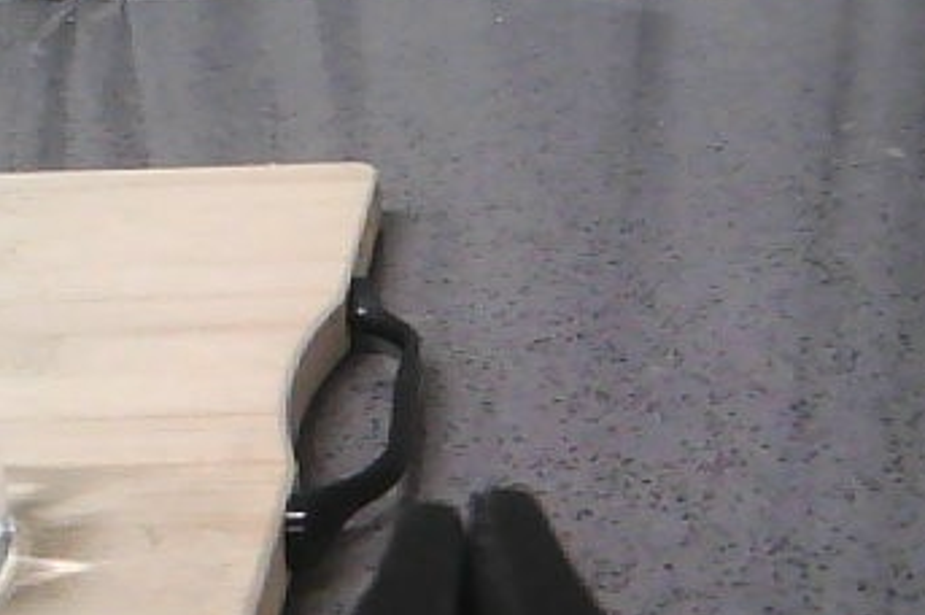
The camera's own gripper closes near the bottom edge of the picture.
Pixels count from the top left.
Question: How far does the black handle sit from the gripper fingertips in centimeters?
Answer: The black handle lies roughly 15.1 centimeters from the fingertips.

